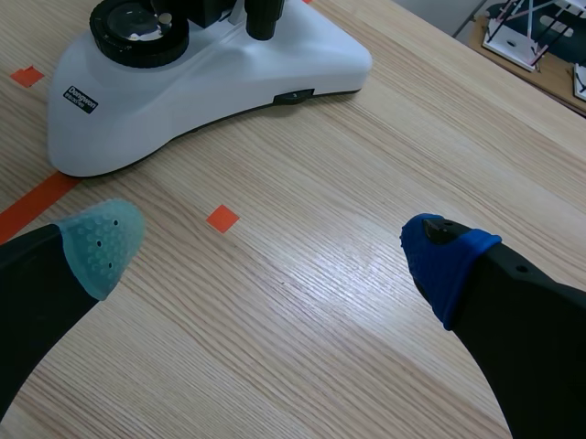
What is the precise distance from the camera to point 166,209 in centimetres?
28.1

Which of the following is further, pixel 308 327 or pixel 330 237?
pixel 330 237

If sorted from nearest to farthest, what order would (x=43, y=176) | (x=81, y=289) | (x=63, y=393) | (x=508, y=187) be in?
(x=81, y=289) → (x=63, y=393) → (x=43, y=176) → (x=508, y=187)

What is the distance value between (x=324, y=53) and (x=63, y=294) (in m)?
0.301

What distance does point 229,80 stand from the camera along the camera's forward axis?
0.278m

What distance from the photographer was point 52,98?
24.4 cm

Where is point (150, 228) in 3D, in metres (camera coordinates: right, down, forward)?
(-0.113, 0.008, 0.272)

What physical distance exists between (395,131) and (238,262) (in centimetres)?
21.1

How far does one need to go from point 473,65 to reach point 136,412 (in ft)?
1.639

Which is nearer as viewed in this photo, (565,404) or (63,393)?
(565,404)

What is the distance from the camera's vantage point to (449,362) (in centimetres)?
27.7

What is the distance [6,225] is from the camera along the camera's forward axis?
25.0 centimetres

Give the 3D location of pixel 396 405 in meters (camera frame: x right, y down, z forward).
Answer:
(0.070, 0.136, 0.255)

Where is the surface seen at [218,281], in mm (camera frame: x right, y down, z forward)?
(-60, 47, 266)

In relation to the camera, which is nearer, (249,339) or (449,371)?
(249,339)

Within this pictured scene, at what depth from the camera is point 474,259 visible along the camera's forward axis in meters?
0.085

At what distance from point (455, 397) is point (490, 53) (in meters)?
1.064

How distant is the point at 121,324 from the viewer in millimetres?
240

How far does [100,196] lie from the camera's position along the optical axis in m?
0.273

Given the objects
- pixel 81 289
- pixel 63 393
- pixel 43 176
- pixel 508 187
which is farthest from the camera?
pixel 508 187

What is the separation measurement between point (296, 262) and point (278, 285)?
24 millimetres

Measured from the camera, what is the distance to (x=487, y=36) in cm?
99.8

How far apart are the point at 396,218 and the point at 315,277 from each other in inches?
3.83
